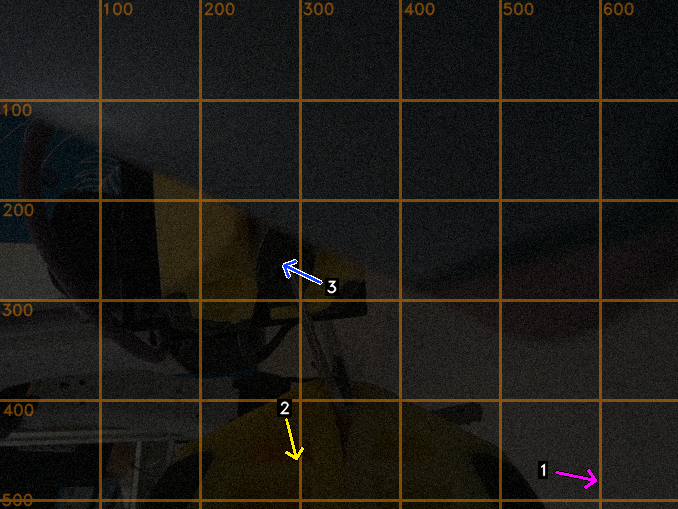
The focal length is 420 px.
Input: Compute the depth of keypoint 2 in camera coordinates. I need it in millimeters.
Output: about 73 mm
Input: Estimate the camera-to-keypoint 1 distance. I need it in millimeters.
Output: about 126 mm
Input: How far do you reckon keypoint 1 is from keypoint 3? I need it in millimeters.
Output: about 117 mm
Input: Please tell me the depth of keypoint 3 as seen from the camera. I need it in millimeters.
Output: about 99 mm
